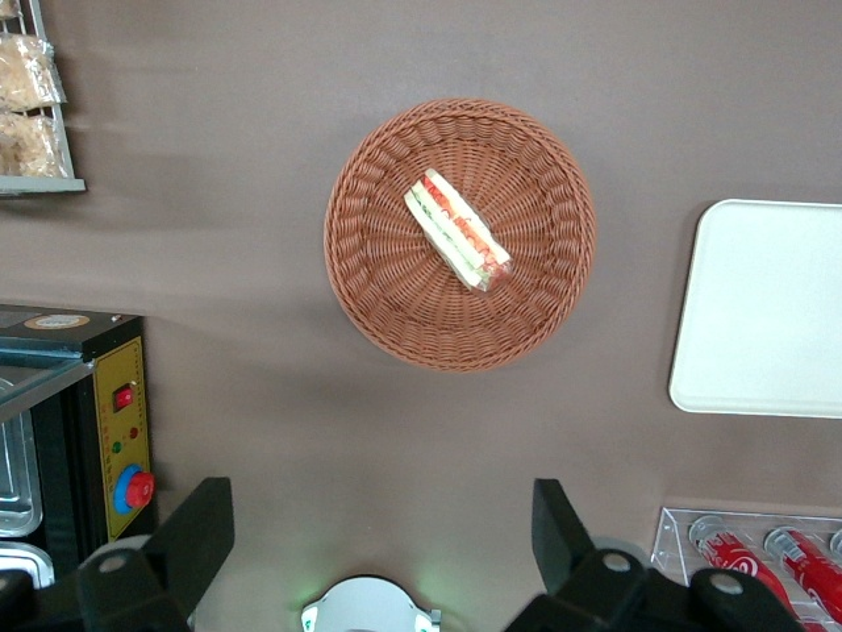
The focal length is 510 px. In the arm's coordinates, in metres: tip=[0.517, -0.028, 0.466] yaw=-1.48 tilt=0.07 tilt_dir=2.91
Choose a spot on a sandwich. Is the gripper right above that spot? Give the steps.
Sandwich: at (457, 229)
Where the gripper would land: (419, 279)
Gap right in the image ≈ 0.040 m
Gap up in the image ≈ 0.063 m
Image right, in the arm's axes = (cos(yaw), sin(yaw)) = (cos(-1.48), sin(-1.48)) = (0.091, -0.996)
Image up, in the arm's axes = (-sin(yaw), cos(yaw)) = (0.996, 0.091)
Move = gap right · image right + gap up · image up = 0.040 · (0.091, -0.996) + 0.063 · (0.996, 0.091) = (0.066, -0.034) m
Goal = tip + move = (0.517, -0.028) + (0.066, -0.034) = (0.583, -0.062) m
Length of the move = √(0.066² + (-0.034)²) = 0.074 m
Lined up (within 0.02 m)? 0.074 ≥ 0.02, so no
